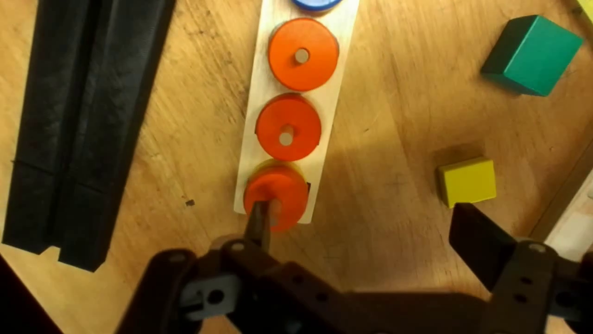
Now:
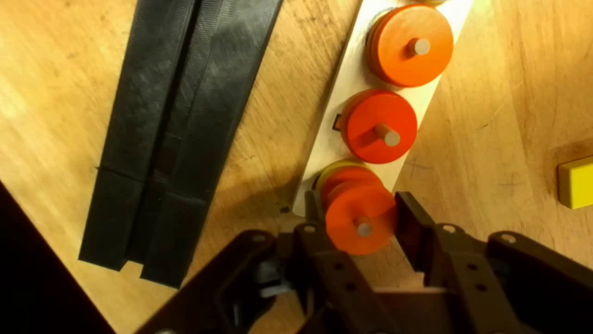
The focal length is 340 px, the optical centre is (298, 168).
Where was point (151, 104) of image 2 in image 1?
[56, 106]
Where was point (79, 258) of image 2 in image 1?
[3, 242]
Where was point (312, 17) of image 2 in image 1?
[200, 31]
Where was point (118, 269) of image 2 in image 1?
[38, 253]
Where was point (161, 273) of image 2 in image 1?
[76, 258]
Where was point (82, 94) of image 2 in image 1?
[1, 96]
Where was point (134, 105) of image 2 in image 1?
[40, 107]
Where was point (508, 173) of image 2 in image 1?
[392, 173]
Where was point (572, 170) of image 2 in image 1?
[446, 171]
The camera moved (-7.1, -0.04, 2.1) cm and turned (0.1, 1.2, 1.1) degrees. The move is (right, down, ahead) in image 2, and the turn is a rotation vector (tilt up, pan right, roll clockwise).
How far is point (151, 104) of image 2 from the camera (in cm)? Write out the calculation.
In image 1: (56, 106)
Lens distortion: small
Without the rotation = (56, 106) rotated by (-0.1, -1.2, -1.1) degrees = (44, 110)
Shift in x = 44 - 151 = -107 px
Pixels from centre = 44 - 298 = -254 px
Depth = (focal length * move right - pixels from centre * move ahead) / shift = (340 * (-7.1) - (-254) * 2.1) / (-107) = (-2414 - (-533.4)) / (-107) = -1880.6 / (-107) = 17.6 cm
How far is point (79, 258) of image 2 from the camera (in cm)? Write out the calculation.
In image 1: (3, 242)
Lens distortion: small
Without the rotation = (3, 242) rotated by (-0.1, -1.2, -1.1) degrees = (-8, 250)
Shift in x = -8 - 79 = -87 px
Pixels from centre = -8 - 298 = -306 px
Depth = (focal length * move right - pixels from centre * move ahead) / shift = (340 * (-7.1) - (-306) * 2.1) / (-87) = (-2414 - (-642.6)) / (-87) = -1771.4 / (-87) = 20.4 cm
